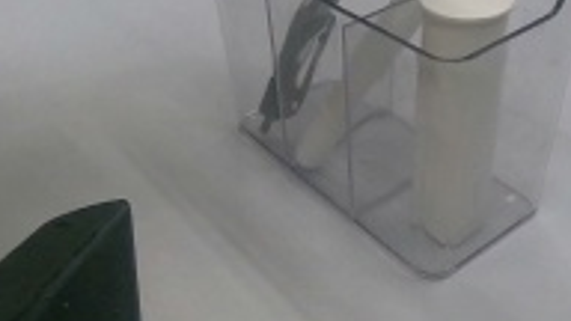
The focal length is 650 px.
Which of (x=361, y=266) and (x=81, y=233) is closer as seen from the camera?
(x=81, y=233)

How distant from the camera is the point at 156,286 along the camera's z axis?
22.6 centimetres

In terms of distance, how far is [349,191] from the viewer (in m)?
0.23

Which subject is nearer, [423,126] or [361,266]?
[423,126]

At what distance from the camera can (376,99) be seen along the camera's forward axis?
7.59 inches

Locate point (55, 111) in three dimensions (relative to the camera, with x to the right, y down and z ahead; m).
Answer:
(-0.111, -0.023, 0.320)

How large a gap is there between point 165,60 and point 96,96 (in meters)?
0.04

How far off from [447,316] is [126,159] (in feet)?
0.51

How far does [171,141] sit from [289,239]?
0.08m

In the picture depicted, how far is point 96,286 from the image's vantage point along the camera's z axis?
8.2 cm

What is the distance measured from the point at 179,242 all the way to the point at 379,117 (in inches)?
3.66

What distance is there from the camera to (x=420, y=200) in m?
0.20

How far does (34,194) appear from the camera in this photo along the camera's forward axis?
0.27 m

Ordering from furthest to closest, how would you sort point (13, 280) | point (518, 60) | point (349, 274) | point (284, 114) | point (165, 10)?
point (165, 10) → point (284, 114) → point (349, 274) → point (518, 60) → point (13, 280)

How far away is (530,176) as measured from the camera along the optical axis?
217mm

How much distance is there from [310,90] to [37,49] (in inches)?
8.30

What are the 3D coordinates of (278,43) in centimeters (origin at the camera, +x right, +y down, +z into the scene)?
(-0.2, -4.0, 22.7)

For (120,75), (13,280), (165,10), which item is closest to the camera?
(13,280)

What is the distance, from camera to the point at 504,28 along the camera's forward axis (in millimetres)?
179

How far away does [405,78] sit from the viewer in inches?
6.97

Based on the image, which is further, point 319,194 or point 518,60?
point 319,194

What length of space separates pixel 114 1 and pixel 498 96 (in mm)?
295

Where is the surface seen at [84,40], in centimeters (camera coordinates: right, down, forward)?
(-11.3, -6.8, 37.4)
